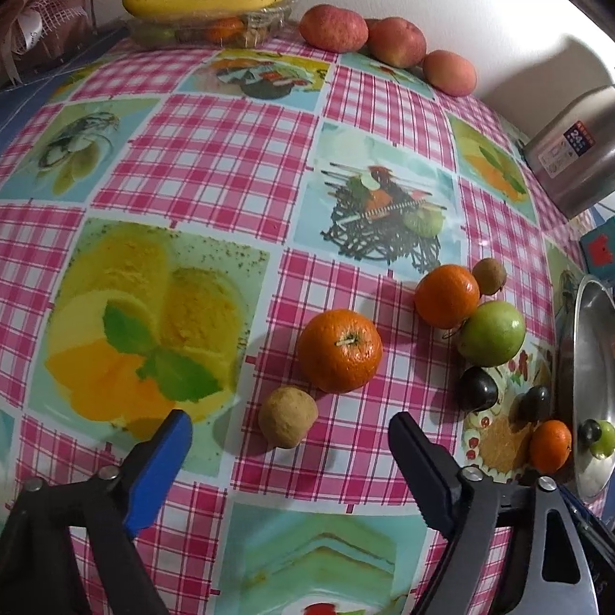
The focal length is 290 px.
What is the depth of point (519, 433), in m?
0.15
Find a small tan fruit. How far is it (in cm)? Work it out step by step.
Location: (287, 417)
Opposite edges: (264, 401), (307, 434)
Size in pixels = √((307 − 264)² + (434 − 401)²) = 54 px
Actual size ≈ 2.2 cm
Distance = focal length × actual size / size in pixels = 290 × 2.2 / 54 = 11.8 cm
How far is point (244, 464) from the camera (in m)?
0.12
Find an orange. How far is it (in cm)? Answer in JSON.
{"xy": [339, 350], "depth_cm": 11.2}
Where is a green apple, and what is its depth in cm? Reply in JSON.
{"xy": [491, 332], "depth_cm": 12.5}
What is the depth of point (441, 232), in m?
0.17
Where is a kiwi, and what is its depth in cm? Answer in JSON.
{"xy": [489, 276], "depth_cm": 14.8}
